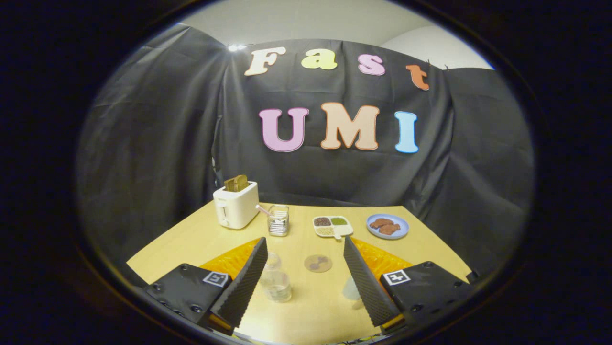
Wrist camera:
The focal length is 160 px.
Measured point to point, the round coaster near (318, 263) and the toaster near (236, 207) are 35.0 cm apart.
Taking depth into account, the pale cup near (350, 290) and the surface at (318, 122) are 88.6 cm apart.
Seen from the camera, of the surface at (185, 129) and the pale cup near (350, 290) the further one is the surface at (185, 129).
Measured in 3D, the distance from the surface at (322, 123) to the surface at (185, 129) is 82.5 cm.
